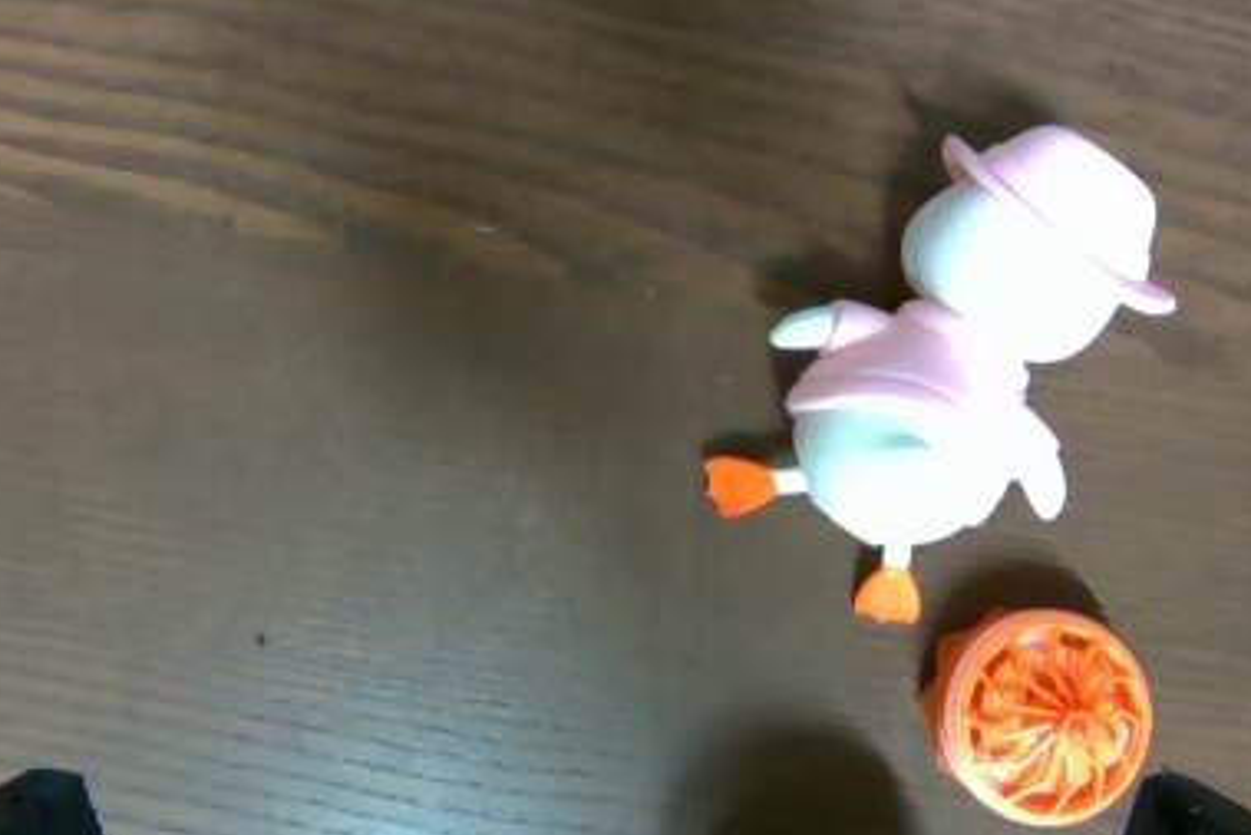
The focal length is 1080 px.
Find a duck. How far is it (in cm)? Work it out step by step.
Location: (922, 434)
Opposite edges: (839, 526), (1108, 155)
Apparent size = √((1108 - 839)² + (526 - 155)²) = 458 px
Actual size ≈ 10.2 cm
Distance = focal length · actual size / apparent size = 1080 · 10.2 / 458 = 24.1 cm
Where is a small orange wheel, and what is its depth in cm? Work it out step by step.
Location: (1038, 704)
Opposite edges: (929, 719), (1150, 719)
Apparent size = 1150 - 929 = 221 px
Actual size ≈ 5.3 cm
Distance = focal length · actual size / apparent size = 1080 · 5.3 / 221 = 25.9 cm
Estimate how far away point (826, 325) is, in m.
0.256
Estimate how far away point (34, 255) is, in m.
0.274
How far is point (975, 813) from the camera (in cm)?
28.0
